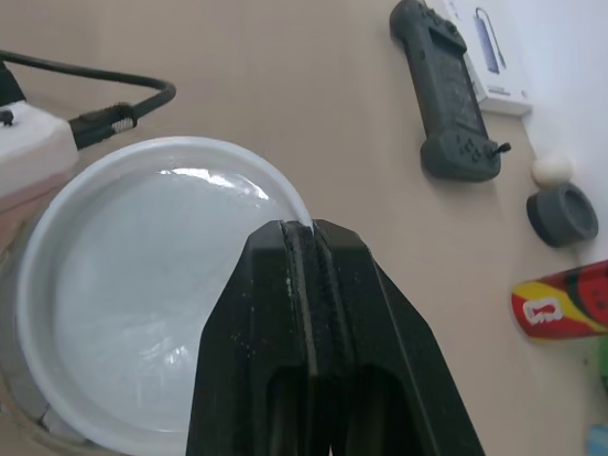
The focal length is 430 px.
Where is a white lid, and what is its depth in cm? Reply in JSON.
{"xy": [132, 254], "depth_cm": 10.5}
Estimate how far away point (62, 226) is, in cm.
10.0
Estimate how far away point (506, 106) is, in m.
0.519
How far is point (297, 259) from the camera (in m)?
0.074
